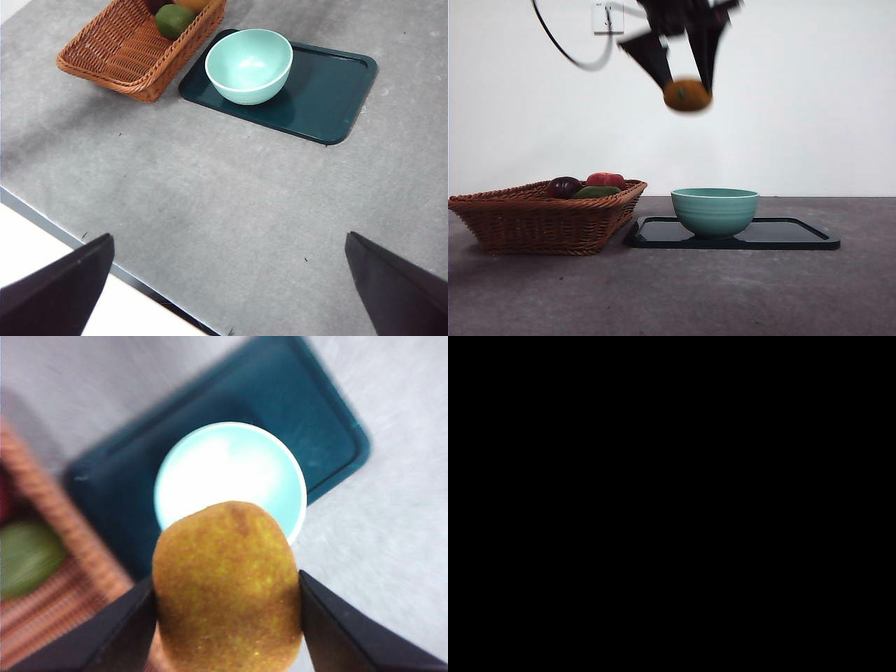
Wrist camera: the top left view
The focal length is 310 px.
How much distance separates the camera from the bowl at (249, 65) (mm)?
Approx. 482 mm
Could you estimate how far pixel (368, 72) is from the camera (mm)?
Approx. 448 mm
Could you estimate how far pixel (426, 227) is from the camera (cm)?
Approx. 33.6 cm
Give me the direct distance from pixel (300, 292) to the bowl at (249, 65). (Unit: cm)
Approx. 32.7 cm
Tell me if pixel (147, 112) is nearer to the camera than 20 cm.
Nope
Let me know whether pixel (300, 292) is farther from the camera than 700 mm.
Nope
